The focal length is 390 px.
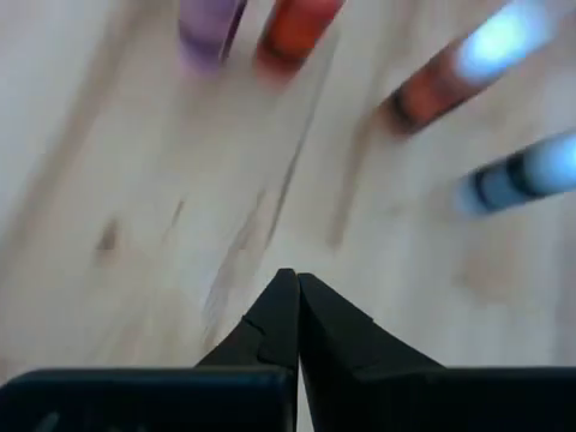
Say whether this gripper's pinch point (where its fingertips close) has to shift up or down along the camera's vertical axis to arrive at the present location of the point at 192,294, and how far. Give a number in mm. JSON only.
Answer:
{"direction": "down", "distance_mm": 22}

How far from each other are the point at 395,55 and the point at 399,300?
0.183 m

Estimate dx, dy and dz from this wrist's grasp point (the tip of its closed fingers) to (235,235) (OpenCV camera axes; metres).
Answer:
(-0.033, -0.009, 0.113)

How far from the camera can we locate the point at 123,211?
0.665 feet

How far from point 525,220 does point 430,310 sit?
0.118 meters

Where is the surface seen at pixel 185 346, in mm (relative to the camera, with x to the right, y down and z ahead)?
(-54, 68, 199)

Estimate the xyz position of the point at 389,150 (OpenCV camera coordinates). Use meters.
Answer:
(0.070, -0.046, 0.278)

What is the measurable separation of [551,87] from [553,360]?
0.771 ft

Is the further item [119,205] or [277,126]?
[277,126]

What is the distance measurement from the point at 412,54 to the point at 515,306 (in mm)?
202

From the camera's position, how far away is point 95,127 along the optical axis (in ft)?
0.682

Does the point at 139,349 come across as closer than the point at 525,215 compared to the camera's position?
Yes

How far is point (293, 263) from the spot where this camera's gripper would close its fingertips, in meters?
0.122

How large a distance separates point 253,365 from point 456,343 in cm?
24.0

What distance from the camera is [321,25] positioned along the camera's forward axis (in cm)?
21.3

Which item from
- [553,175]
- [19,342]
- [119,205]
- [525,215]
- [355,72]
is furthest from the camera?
[525,215]

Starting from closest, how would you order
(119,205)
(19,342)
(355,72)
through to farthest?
(19,342), (119,205), (355,72)

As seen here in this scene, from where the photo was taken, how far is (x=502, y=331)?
0.276m

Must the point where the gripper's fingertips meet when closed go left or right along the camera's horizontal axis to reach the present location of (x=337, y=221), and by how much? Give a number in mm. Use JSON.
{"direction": "right", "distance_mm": 29}

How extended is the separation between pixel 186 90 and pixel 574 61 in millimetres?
368

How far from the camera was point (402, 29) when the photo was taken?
1.024 feet

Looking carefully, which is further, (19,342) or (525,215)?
(525,215)

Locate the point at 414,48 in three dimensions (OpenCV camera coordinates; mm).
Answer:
(98, -131, 312)

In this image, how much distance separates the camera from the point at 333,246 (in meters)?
0.244

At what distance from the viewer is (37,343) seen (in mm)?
174

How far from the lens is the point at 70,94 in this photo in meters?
0.207

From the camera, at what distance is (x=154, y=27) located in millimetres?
235
